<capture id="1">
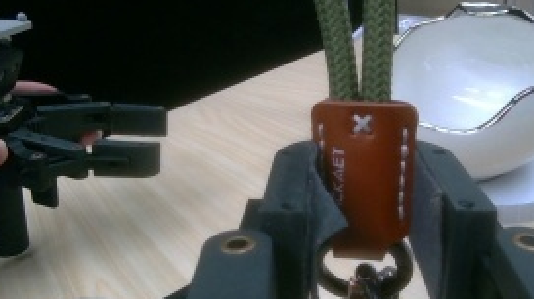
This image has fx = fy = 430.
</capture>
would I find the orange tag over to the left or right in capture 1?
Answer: right
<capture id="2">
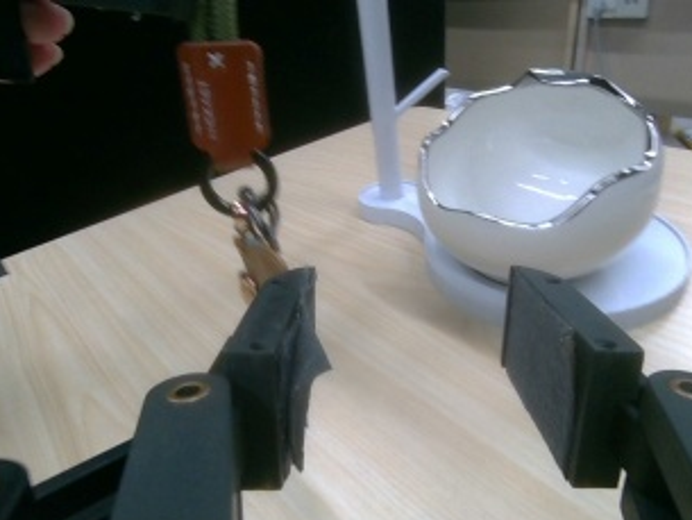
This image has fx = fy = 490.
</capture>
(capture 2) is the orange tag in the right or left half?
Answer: left
